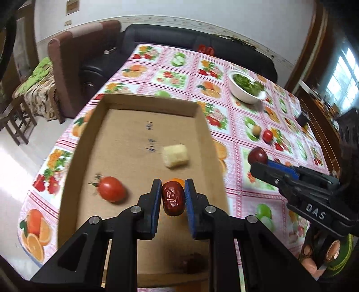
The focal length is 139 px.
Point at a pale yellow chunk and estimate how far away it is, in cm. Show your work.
Position in the image: (175, 155)
Edge pixels: (162, 159), (188, 153)
Span in pixels = √((188 - 162)² + (159 - 153)²) = 27 px
Actual span ≈ 3.9 cm
Distance = focal length · actual span / span in pixels = 139 · 3.9 / 27 = 20.1 cm
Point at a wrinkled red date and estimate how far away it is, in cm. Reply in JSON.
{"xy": [173, 198], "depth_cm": 10.7}
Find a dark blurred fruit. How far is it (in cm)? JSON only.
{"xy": [193, 261], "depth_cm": 13.2}
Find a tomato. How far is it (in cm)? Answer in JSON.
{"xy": [111, 189], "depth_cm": 14.8}
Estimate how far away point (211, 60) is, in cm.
44.6
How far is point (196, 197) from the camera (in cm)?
9.0
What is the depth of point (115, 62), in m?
1.049
